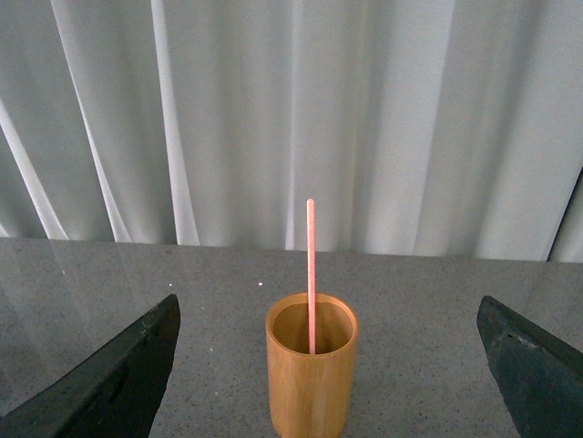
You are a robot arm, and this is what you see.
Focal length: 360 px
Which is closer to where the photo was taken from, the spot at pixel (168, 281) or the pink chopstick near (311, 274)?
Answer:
pink chopstick near (311, 274)
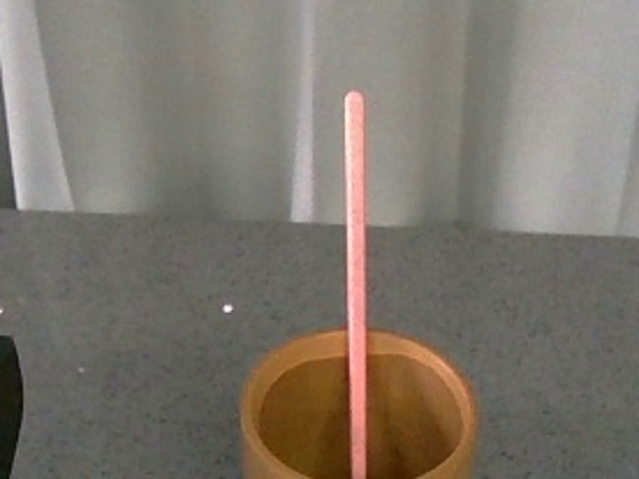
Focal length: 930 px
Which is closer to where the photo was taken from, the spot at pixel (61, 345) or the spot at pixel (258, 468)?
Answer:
spot at pixel (258, 468)
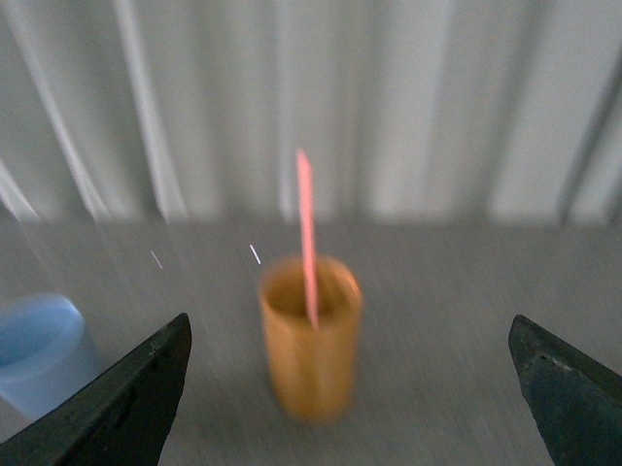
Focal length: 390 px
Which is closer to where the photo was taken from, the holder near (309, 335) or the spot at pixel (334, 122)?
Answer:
holder near (309, 335)
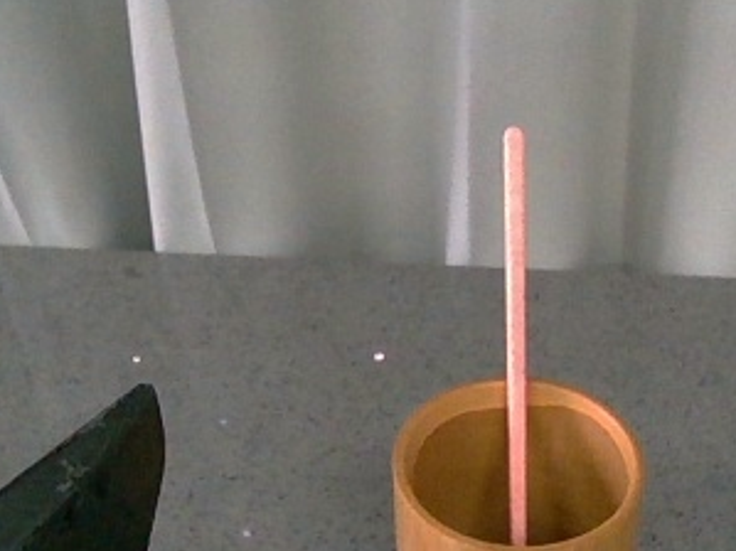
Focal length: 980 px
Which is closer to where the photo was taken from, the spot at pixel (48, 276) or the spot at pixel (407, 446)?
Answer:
spot at pixel (407, 446)
